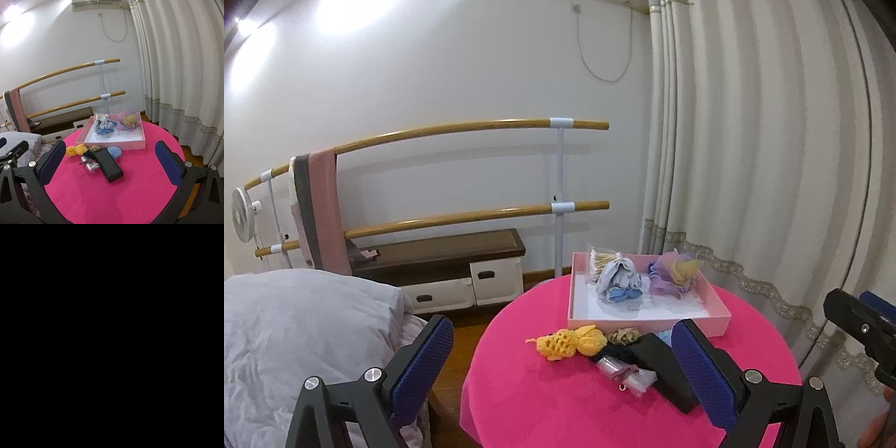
Query: Find the distance between the blue puff seen at (114, 151) and the camera. Use centimeters.
Result: ~35.4 cm.
Query: please estimate depth for the purple-and-yellow scrunchie seen at (129, 121)
Use centimeters.
Result: ~47.3 cm.
Query: farther from camera: the tan scrunchie seen at (95, 148) than the spot at pixel (147, 114)? Return a boolean.
Result: False
Query: What distance is the spot at pixel (91, 124) from the camera at (centimeters)?
Result: ~59.6 cm.
Query: What's the camera's distance to the spot at pixel (143, 122) (centimeters)?
Result: ~55.9 cm.
Query: Range to the spot at pixel (33, 102) (centimeters)?
Result: ~145.1 cm.
Query: From this vantage point, how far off is the spot at pixel (91, 45) (centimeters)?
Result: ~145.7 cm.
Query: Is it the spot at pixel (132, 172) or the spot at pixel (25, 81) that's farther from the camera?
Result: The spot at pixel (25, 81).
